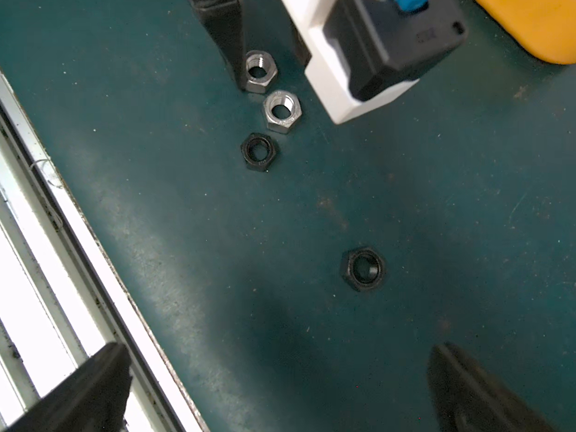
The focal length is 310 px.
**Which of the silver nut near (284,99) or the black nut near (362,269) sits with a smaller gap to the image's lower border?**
The black nut.

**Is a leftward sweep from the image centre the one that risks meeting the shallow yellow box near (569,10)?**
No.

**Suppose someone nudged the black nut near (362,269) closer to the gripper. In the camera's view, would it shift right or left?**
Left.

